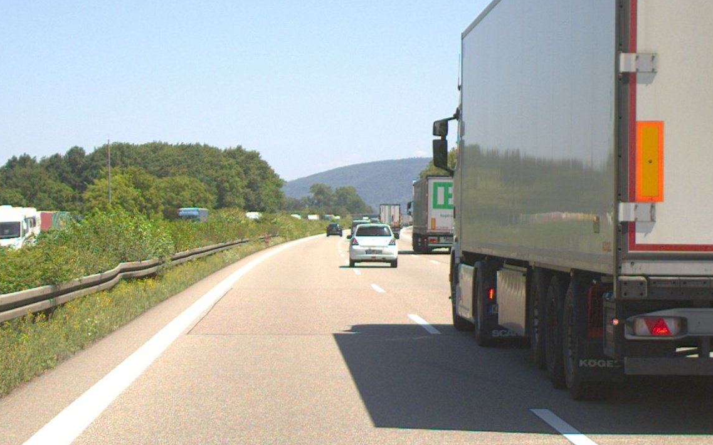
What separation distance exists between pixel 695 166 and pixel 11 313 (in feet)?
34.9

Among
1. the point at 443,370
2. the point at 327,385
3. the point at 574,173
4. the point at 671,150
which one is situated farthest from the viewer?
the point at 443,370

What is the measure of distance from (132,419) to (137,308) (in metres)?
17.5

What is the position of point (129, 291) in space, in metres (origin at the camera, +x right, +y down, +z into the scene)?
(-3.86, 1.18, 36.48)

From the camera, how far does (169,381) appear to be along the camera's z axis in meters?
20.3

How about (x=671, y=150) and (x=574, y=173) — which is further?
(x=574, y=173)

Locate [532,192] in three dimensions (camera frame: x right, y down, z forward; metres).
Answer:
(1.81, -0.31, 22.23)

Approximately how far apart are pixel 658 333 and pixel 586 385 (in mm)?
4324

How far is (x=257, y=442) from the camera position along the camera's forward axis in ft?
48.7

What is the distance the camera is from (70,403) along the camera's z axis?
17.7 metres

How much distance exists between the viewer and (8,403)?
58.5ft

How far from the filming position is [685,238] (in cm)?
1418

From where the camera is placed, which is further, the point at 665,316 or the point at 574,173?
the point at 574,173

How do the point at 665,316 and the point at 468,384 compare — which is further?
the point at 468,384

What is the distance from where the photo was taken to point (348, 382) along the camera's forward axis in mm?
20497

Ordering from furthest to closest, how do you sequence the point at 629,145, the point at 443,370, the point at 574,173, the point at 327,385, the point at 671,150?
the point at 443,370
the point at 327,385
the point at 574,173
the point at 629,145
the point at 671,150

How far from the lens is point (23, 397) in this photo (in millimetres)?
18555

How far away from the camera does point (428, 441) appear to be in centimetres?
1502

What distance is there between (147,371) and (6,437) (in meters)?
6.90

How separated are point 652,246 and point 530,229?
7925 millimetres

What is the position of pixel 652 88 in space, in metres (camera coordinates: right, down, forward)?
(1.98, -0.89, 14.47)

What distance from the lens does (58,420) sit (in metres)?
16.4

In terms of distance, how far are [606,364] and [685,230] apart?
347cm
